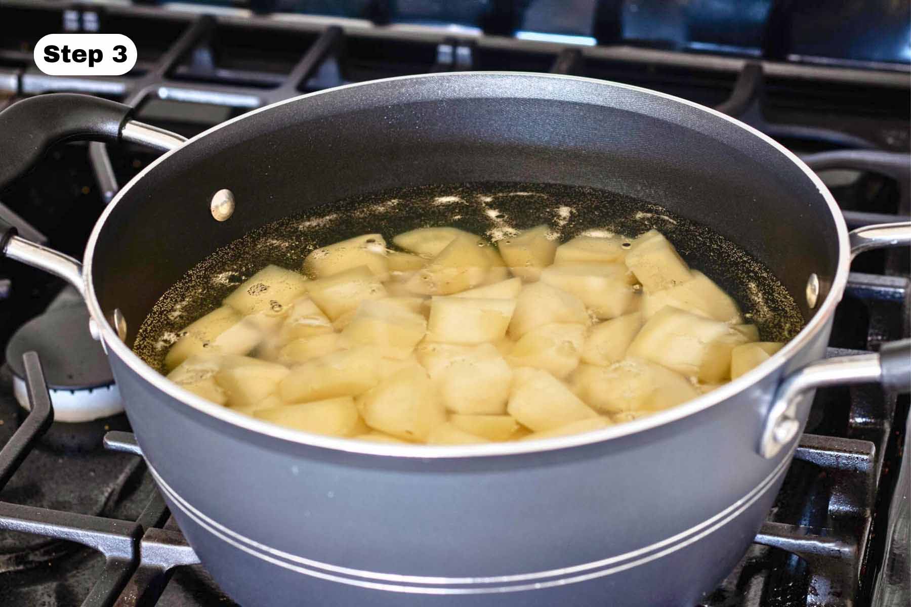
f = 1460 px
In this photo, of the cubed potato seen at x=630, y=387 and the spot at x=494, y=114, the more distant one is the spot at x=494, y=114.
The camera is separated from the pot rim by 44.2 cm.
Ranking the spot at x=66, y=493 and the potato chunk seen at x=688, y=344 by depth, the farther comes out as the spot at x=66, y=493.
Checking the spot at x=311, y=347 against the spot at x=589, y=492, the one with less depth is the spot at x=589, y=492.
The actual distance between the potato chunk seen at x=688, y=344 and the cubed potato seen at x=630, y=387 is close to 4.2 cm.
